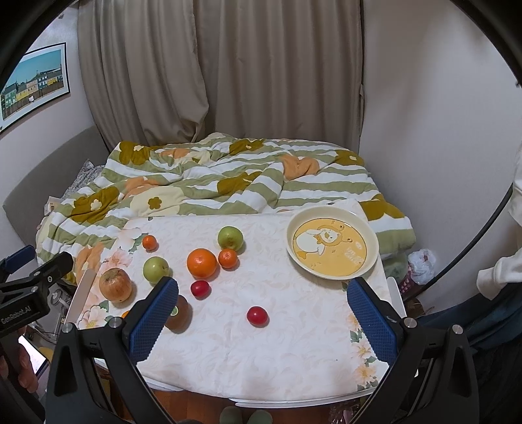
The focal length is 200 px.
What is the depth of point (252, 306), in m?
0.321
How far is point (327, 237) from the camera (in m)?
0.419
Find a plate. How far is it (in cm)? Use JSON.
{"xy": [332, 243], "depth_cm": 40.5}
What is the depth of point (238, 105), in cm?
127.2
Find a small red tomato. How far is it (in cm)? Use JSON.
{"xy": [256, 315], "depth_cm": 28.7}
